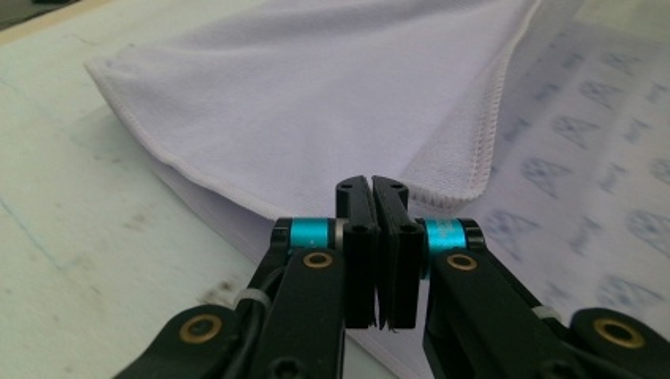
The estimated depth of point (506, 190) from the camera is 20.3 cm.
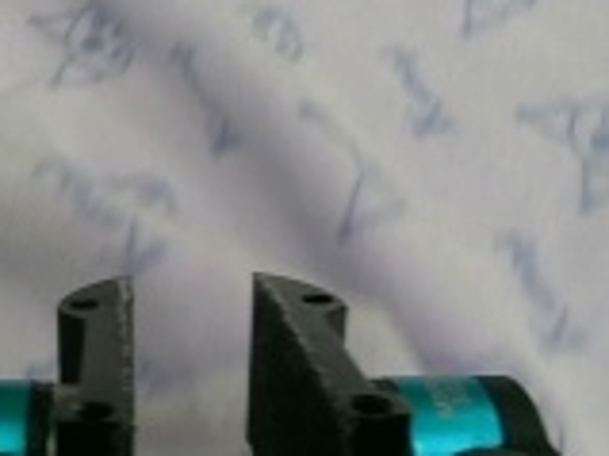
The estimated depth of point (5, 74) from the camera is 18.9 cm.
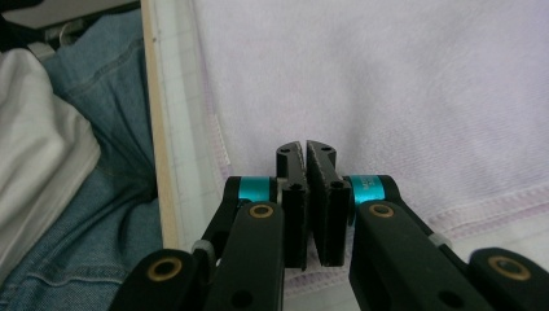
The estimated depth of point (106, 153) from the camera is 28.8 cm.
